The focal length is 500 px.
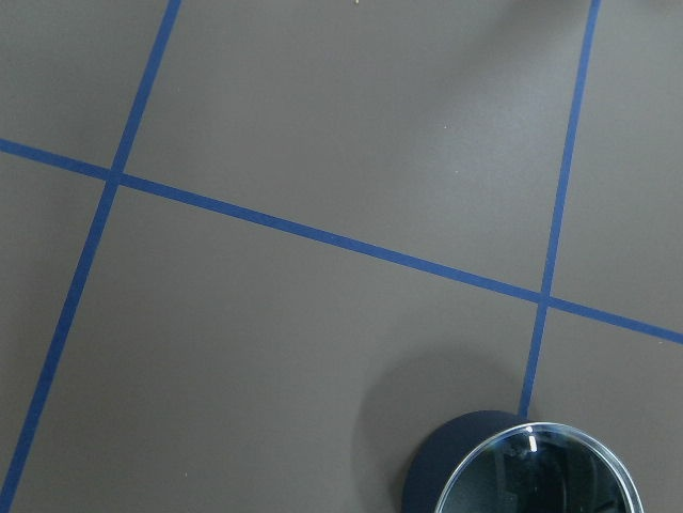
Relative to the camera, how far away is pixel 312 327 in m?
0.428

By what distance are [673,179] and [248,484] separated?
511 millimetres

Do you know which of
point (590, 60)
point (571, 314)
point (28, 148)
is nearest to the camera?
point (28, 148)

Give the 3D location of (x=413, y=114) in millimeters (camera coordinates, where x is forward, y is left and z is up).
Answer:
(466, -68, 135)

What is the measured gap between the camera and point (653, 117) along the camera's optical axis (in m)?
0.516

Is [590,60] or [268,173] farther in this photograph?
[590,60]

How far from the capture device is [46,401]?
1.259ft

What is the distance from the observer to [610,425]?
0.470 metres

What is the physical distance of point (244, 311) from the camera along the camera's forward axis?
0.419 meters

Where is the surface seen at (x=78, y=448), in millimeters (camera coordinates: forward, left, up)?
(385, 205, -148)

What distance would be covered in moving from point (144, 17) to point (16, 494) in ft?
1.311

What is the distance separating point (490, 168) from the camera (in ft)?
1.558

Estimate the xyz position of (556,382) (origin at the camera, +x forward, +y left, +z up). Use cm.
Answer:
(46.4, -20.2, -11.6)

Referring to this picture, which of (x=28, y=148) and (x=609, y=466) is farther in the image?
(x=28, y=148)

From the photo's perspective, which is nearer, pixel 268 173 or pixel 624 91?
pixel 268 173

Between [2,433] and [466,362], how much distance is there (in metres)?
0.382

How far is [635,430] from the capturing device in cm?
47.4

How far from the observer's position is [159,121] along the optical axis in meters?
0.423

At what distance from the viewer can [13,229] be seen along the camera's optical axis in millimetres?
393

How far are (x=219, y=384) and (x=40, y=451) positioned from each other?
14.2cm

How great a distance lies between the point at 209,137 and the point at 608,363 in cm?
42.7

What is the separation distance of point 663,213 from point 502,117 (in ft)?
0.646

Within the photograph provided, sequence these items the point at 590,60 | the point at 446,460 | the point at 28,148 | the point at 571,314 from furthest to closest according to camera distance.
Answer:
the point at 590,60, the point at 571,314, the point at 28,148, the point at 446,460
